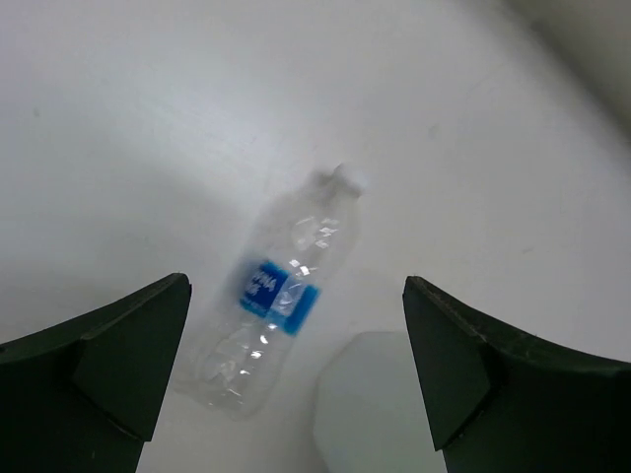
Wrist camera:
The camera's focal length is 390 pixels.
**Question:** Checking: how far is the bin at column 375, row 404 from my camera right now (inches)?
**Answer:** 16.2 inches.

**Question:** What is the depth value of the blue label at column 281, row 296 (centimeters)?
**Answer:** 30.3 centimeters.

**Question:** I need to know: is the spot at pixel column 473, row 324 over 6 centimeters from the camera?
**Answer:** Yes.

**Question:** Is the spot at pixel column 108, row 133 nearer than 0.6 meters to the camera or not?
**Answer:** Yes.

